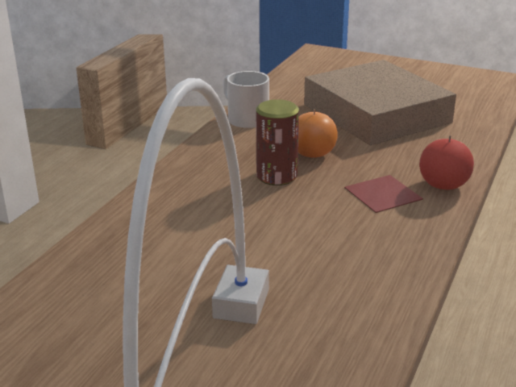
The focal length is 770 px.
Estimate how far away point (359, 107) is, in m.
1.34
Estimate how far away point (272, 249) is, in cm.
105.5
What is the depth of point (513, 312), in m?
2.36
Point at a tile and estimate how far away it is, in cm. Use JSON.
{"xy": [383, 193], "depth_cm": 118.4}
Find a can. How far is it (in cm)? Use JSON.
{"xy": [276, 141], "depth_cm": 117.0}
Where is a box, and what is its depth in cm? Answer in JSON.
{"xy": [379, 101], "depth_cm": 136.0}
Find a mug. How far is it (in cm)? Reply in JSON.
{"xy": [245, 96], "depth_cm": 137.2}
